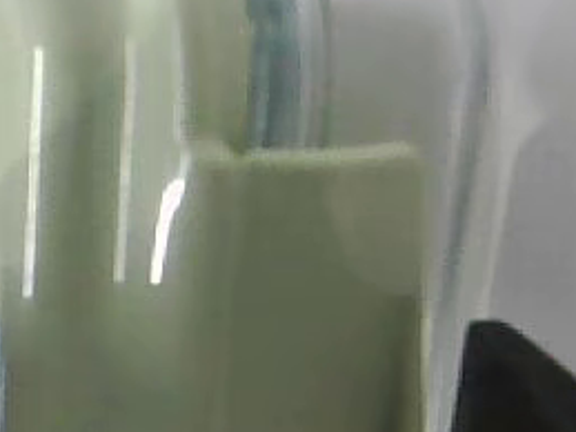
Input: Need depth of pixel x=334, y=419 from the camera.
[a] 44.1 cm
[b] 22.0 cm
[c] 88.3 cm
[d] 11.0 cm
Output: d
Input: If you measured straight from pixel x=508, y=283 to pixel x=414, y=364 with a ruler, what would you get?
[a] 3.1 cm
[b] 5.7 cm
[c] 10.5 cm
Output: a
Input: Depth to pixel x=414, y=364, please.
[a] 17.4 cm
[b] 5.3 cm
[c] 11.7 cm
[d] 7.8 cm
Output: c
Input: Can you tell me whether pixel x=508, y=283 or pixel x=10, y=350 is closer to the camera?
[a] pixel x=508, y=283
[b] pixel x=10, y=350
Output: b
Input: What distance is pixel x=421, y=303 from the camera at?
[a] 18.4 cm
[b] 11.6 cm
Output: b
Input: What depth would a depth sensor at the camera report for pixel x=330, y=47?
[a] 15.9 cm
[b] 23.8 cm
[c] 10.6 cm
[d] 7.1 cm
Output: c
Input: How much distance separates the camera from pixel x=74, y=38?
[a] 10.0 cm
[b] 6.2 cm
Output: a
